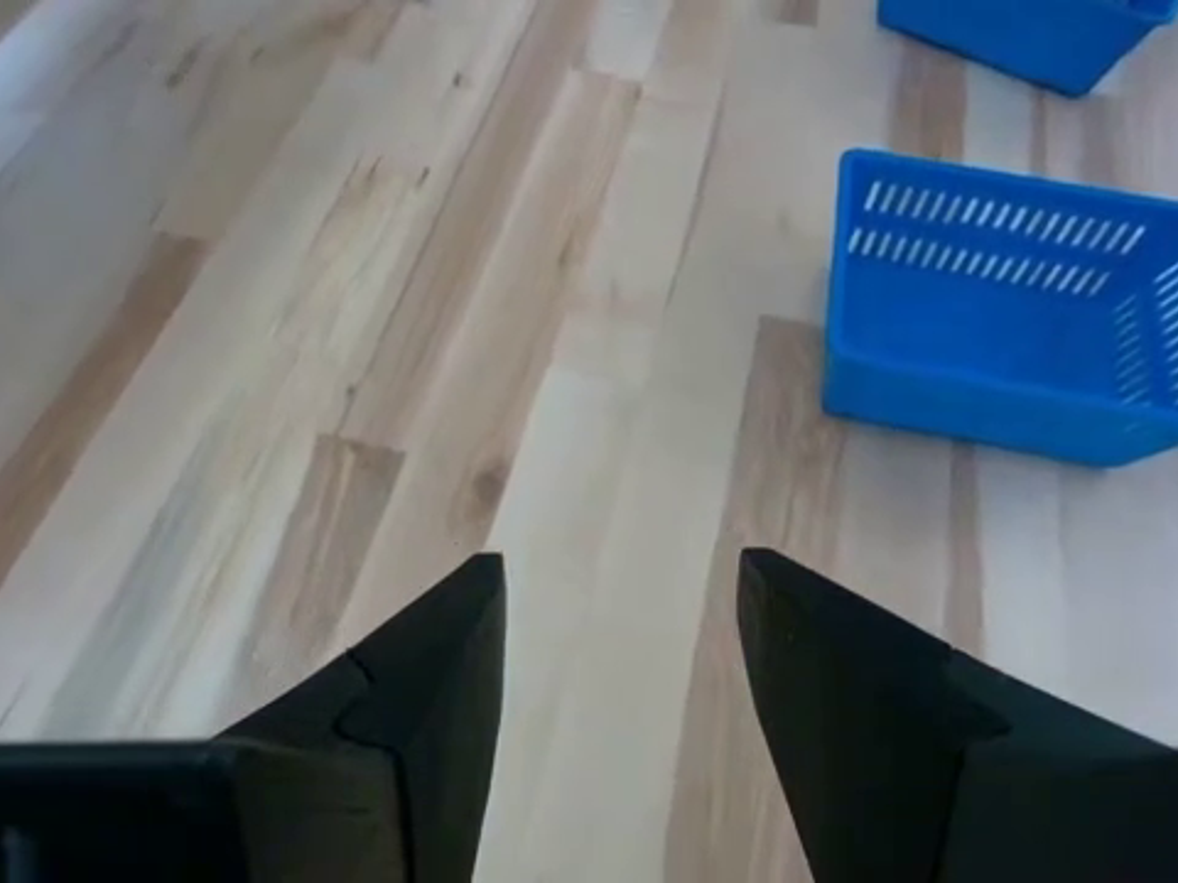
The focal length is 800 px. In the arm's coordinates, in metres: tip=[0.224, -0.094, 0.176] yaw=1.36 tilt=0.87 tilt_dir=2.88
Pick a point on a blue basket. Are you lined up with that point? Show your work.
Blue basket: at (1034, 327)
Going straight down, the gripper lands at: (550, 776)
Gap right in the image ≈ 0.229 m
Gap up in the image ≈ 0.196 m
Image right, in the arm's axes = (cos(yaw), sin(yaw)) = (cos(1.36), sin(1.36)) = (0.209, 0.978)
Image up, in the arm's axes = (-sin(yaw), cos(yaw)) = (-0.978, 0.209)
Move = gap right × image right + gap up × image up = 0.229 × (0.209, 0.978) + 0.196 × (-0.978, 0.209) = (-0.144, 0.265) m
Target = tip + move = (0.224, -0.094) + (-0.144, 0.265) = (0.080, 0.171) m
Length of the move = √((-0.144)² + 0.265²) = 0.302 m
Lined up (within 0.02 m)? 0.302 ≥ 0.02, so no
